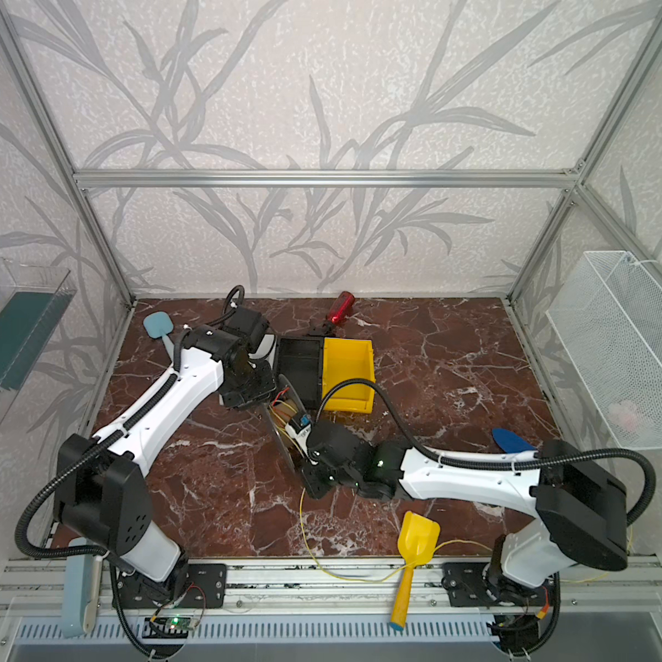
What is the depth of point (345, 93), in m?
0.85
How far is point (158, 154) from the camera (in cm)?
94.2
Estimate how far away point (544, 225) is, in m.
1.08
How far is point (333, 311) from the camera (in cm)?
116.7
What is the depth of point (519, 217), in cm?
107.6
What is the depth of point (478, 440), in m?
0.95
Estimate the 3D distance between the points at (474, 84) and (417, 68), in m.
0.13
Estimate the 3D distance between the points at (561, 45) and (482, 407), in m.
0.77
